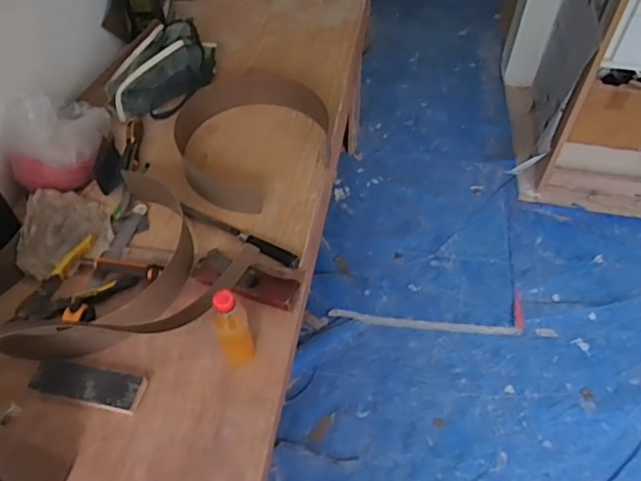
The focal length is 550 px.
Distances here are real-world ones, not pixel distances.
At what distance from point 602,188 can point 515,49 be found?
682mm

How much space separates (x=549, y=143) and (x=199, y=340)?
1278 millimetres

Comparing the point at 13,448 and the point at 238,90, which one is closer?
the point at 13,448

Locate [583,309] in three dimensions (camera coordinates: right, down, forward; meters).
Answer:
(0.757, 0.198, 1.585)

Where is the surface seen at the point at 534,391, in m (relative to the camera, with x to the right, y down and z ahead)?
(0.563, 0.397, 1.454)

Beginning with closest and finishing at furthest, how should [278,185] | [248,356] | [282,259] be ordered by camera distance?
[248,356]
[282,259]
[278,185]

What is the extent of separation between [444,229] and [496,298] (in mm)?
290

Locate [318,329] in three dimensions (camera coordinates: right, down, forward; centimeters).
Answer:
(-0.6, 25.9, 161.5)

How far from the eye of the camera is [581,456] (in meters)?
1.350

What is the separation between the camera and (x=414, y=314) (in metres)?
1.613

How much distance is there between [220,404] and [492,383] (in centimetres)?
88.6

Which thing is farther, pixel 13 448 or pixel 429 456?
pixel 429 456

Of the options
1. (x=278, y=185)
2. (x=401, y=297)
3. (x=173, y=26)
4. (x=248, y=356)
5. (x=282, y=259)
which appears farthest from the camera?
(x=401, y=297)

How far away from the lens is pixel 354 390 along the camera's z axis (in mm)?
1488

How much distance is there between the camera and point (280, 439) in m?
1.398

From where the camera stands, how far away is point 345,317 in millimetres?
1634

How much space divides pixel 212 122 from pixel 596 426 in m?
1.202

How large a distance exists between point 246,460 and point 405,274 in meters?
0.988

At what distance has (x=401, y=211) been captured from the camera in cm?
185.1

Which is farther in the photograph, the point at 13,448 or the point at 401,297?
the point at 401,297

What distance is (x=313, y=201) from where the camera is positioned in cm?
110.7

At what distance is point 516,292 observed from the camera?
164.5 cm

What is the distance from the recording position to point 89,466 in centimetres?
79.8
